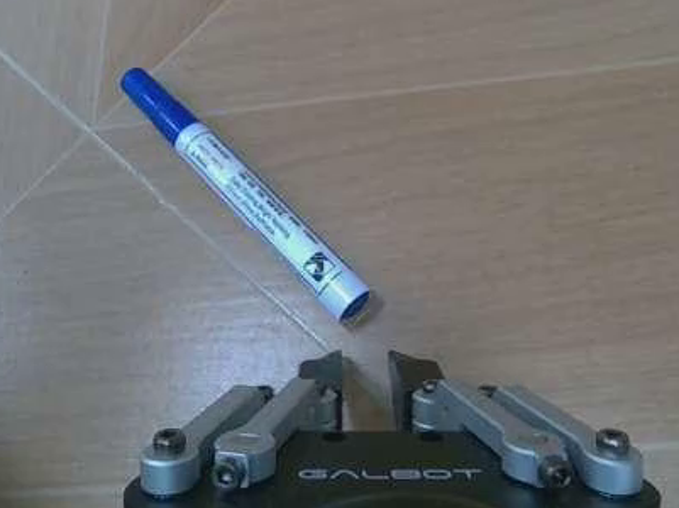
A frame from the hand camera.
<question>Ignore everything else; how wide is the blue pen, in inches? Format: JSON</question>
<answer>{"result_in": 0.6}</answer>
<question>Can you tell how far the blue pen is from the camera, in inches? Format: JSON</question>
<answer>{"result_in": 9.1}</answer>
